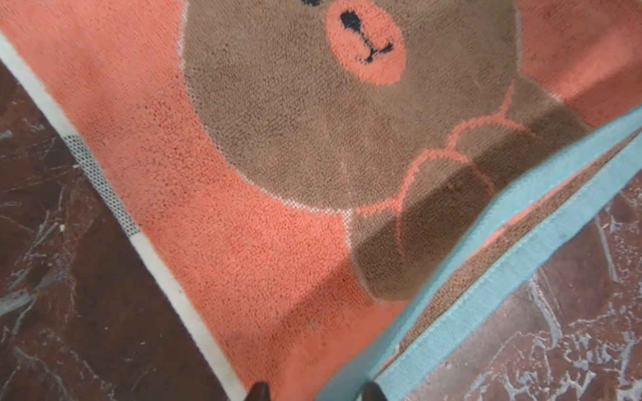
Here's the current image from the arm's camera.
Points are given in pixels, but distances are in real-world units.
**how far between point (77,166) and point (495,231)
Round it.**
0.19m

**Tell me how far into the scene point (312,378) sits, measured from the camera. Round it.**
0.13m

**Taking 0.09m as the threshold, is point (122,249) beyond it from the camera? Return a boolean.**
true

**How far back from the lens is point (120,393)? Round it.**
0.13m

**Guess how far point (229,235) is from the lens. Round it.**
0.14m

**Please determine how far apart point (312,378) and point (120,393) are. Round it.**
0.08m

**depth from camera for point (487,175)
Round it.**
0.15m

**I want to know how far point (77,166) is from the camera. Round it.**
0.14m

